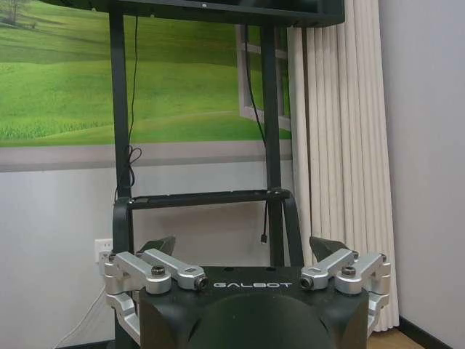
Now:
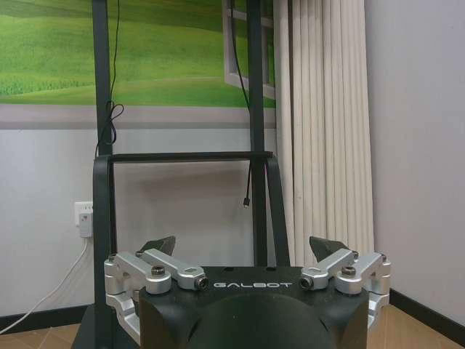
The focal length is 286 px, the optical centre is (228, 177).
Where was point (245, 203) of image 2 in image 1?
[262, 240]
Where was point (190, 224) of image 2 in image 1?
[208, 258]
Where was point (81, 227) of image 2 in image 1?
[100, 265]
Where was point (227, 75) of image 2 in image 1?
[242, 108]
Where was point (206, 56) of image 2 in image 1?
[221, 91]
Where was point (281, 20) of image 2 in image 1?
[296, 55]
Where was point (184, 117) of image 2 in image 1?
[200, 152]
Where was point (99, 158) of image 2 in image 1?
[118, 202]
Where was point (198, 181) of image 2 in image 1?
[215, 215]
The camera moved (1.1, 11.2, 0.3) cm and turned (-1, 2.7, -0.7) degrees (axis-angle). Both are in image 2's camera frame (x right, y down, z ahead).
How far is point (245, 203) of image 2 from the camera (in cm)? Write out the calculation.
Same point in image 1: (262, 240)
Lens distortion: small
With the camera's turn undone = (262, 240) rotated by (1, -2.7, 0.7) degrees = (248, 235)
Disparity in y = 235 - 203 = 32 px
Pixels from centre = 235 - 177 = 58 px
Depth = (focal length * move down - pixels from centre * move ahead) / disparity = (286 * 11.2 - 58 * 0.3) / 32 = (3203.2 - 17.4) / 32 = 3185.8 / 32 = 99.6 cm
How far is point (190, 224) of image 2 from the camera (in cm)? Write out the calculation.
Same point in image 1: (208, 258)
Lens distortion: small
With the camera's turn undone = (208, 258) rotated by (1, -2.7, 0.7) degrees = (194, 253)
Disparity in y = 253 - 224 = 29 px
Pixels from centre = 253 - 177 = 76 px
Depth = (focal length * move down - pixels from centre * move ahead) / disparity = (286 * 11.2 - 76 * 0.3) / 29 = (3203.2 - 22.8) / 29 = 3180.4 / 29 = 109.7 cm
